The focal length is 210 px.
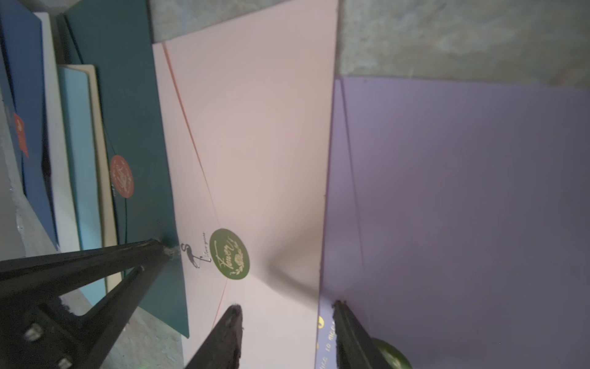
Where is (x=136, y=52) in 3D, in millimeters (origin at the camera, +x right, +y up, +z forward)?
(-89, 80, 123)

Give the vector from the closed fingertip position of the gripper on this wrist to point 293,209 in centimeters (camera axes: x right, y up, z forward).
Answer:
(0.3, 4.4, 0.3)

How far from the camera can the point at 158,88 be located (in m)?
0.122

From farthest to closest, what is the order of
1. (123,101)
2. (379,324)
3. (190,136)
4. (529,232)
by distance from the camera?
1. (123,101)
2. (190,136)
3. (379,324)
4. (529,232)

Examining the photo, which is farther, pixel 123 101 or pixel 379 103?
pixel 123 101

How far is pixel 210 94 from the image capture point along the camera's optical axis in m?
0.106

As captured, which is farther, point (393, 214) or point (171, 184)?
point (171, 184)

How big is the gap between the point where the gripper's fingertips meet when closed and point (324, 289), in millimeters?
20

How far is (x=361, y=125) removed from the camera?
0.078 meters

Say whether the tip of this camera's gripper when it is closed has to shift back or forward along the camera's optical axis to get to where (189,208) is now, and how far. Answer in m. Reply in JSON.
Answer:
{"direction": "forward", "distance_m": 0.036}

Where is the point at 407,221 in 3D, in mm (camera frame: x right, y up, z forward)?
(46, -9, 78)

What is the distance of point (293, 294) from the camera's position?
10.8 centimetres

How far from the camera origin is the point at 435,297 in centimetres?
7.9

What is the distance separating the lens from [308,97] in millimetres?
85

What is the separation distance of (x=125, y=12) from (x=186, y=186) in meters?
0.100

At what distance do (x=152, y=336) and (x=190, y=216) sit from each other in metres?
0.140

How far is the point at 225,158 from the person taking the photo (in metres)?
0.110

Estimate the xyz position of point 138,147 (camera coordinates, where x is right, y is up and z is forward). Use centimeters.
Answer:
(-10.2, 3.0, 14.1)

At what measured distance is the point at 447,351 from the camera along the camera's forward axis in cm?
8.0

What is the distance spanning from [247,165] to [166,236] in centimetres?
8.9

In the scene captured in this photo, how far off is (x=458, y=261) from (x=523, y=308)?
0.022m

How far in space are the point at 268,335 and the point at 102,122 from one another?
184 mm

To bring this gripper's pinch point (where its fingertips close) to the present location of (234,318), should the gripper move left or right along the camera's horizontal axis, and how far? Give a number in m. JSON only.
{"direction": "left", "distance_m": 0.022}

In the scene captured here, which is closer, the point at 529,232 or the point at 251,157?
the point at 529,232

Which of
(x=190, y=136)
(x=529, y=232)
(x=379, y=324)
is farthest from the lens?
(x=190, y=136)

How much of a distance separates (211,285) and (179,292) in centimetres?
3.8

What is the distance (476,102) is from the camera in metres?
0.063
